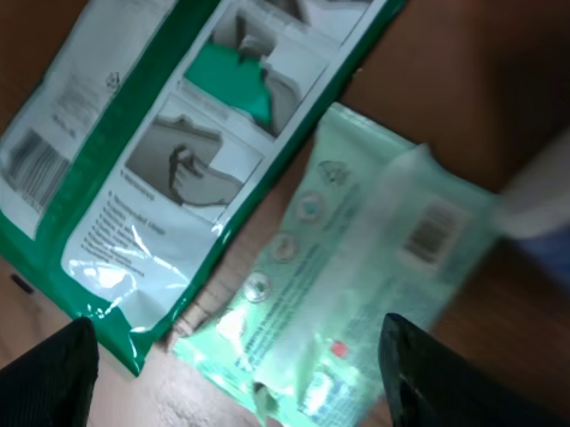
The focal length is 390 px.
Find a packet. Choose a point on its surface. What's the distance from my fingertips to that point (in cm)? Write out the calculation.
Where the fingertips would meet: pixel (230, 352), depth ≈ 9.5 cm
Packet: pixel (383, 240), depth ≈ 15.1 cm
Forward = object depth − fingertip depth = 15.1 − 9.5 = 5.6 cm
Right of the fingertips ≈ 5.9 cm
Down from the fingertips ≈ -2.3 cm
Straight-line distance = √(forward² + right² + down²) = √(5.6² + 5.9² + (-2.3)²) = 8.5 cm
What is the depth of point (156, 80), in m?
0.178
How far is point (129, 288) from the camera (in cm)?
18.0
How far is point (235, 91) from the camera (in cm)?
16.9
